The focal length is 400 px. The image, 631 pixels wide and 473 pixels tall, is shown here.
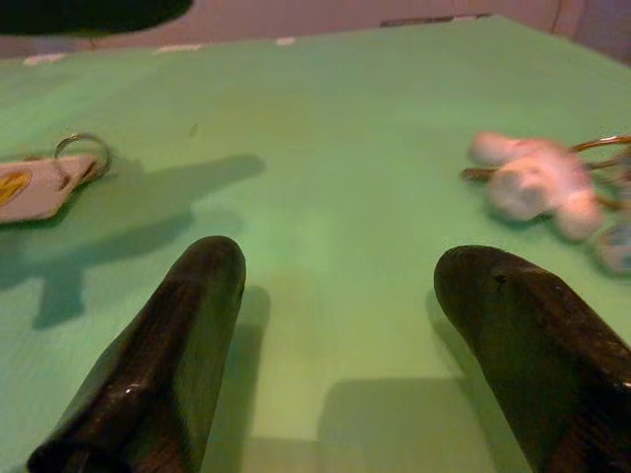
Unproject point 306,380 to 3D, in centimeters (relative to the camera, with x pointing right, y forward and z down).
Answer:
(-0.1, 10.0, 3.8)

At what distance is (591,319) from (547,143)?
0.329ft

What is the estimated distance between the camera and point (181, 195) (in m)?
0.174

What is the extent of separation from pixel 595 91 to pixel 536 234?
0.541ft

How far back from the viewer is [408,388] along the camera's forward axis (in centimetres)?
9.7

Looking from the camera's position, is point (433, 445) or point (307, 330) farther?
point (307, 330)

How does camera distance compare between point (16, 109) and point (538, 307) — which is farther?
point (16, 109)

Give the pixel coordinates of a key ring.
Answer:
(45, 177)

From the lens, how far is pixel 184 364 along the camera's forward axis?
63 millimetres

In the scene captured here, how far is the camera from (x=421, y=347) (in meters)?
0.105

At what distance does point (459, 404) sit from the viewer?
0.092 meters

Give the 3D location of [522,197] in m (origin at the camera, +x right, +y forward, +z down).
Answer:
(0.072, 0.133, -0.012)

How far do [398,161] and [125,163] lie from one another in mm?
134

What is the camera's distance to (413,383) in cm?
9.7

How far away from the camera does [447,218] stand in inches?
5.84

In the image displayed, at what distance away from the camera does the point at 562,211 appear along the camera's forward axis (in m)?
0.132

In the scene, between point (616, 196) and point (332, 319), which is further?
point (616, 196)

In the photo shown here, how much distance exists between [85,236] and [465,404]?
14.5 centimetres
